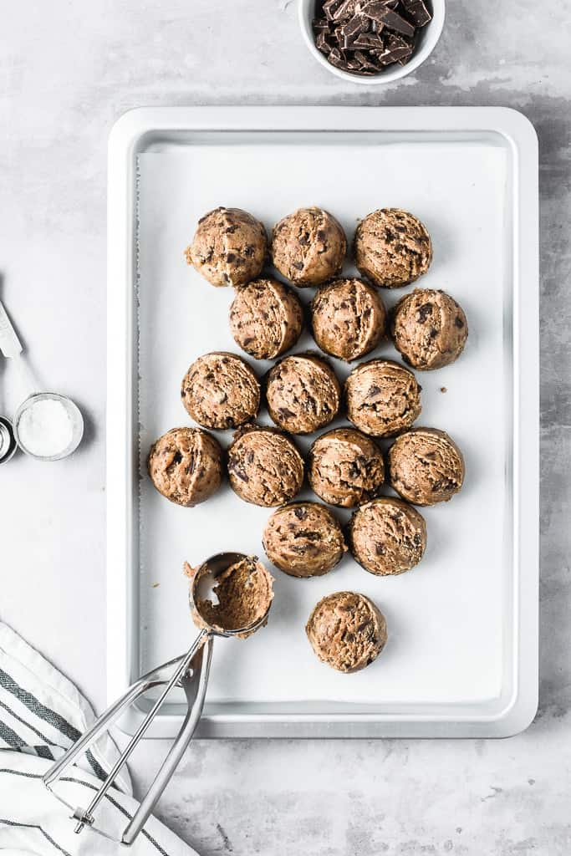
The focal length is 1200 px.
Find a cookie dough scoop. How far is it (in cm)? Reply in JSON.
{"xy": [215, 614], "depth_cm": 75.9}
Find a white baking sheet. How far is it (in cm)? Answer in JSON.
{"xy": [471, 413], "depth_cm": 77.9}
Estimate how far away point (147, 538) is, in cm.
77.9
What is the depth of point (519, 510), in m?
0.769
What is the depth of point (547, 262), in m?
0.805
